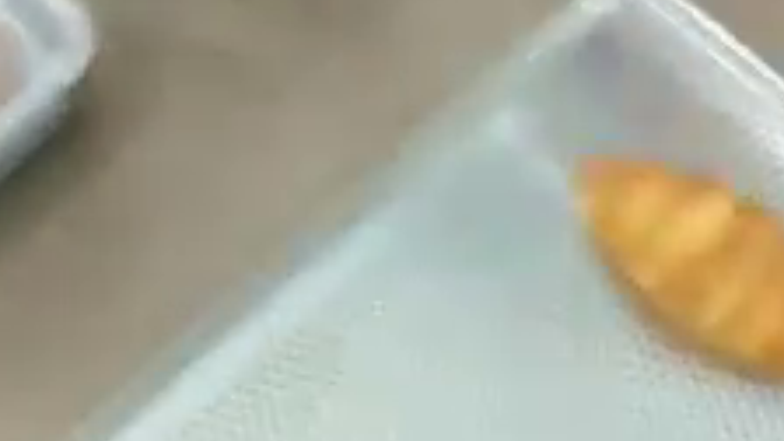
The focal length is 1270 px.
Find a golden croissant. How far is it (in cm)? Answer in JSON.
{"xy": [715, 267], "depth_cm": 55.9}
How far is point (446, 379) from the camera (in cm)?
58.7
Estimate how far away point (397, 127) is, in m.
0.642
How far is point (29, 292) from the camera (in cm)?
60.6
